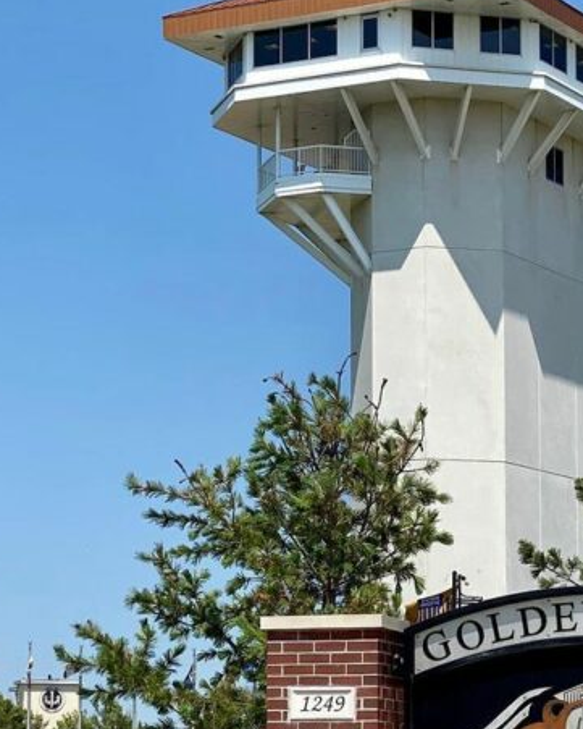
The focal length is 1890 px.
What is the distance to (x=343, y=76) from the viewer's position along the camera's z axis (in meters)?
50.5

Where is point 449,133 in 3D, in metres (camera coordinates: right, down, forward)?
(4.33, -6.30, 51.80)

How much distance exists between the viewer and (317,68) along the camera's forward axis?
168 ft

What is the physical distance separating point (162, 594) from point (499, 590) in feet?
103

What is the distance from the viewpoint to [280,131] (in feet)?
177

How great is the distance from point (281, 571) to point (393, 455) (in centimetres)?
187

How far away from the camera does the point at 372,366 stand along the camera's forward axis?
168 feet

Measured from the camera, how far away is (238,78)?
5341cm

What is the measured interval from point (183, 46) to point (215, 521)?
3795 cm

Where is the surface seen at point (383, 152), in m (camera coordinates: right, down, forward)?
(2.53, -5.78, 52.03)

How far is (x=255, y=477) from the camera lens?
18.3 metres

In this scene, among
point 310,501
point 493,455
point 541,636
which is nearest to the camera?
point 541,636

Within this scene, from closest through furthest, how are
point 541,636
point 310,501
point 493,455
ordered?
point 541,636 → point 310,501 → point 493,455

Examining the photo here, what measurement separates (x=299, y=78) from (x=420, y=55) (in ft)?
11.2

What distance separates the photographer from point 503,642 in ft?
46.6

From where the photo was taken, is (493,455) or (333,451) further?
(493,455)

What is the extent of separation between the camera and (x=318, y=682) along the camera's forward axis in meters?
14.1

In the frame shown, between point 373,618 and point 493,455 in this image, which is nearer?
point 373,618

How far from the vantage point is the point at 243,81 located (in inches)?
2058

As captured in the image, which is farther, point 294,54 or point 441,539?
point 294,54

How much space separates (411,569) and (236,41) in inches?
1456

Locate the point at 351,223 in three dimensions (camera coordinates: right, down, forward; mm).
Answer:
(1670, -3896, 52756)

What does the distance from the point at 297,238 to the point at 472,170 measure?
555 centimetres
